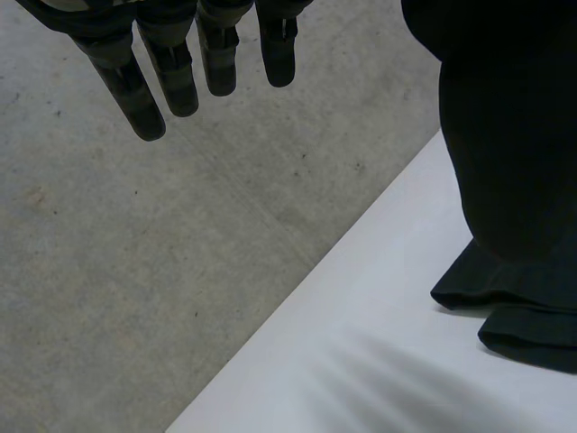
Is distance camera to the point at (345, 370) smaller than 17 cm?

No

i need the depth for the point at (409, 401)
In centimeters, please.

28 cm

Estimate how far from the lens the point at (102, 160) is. In centimeters, please.

58 cm

Camera-to-point at (135, 142) range? In centimeters, please.

60 cm

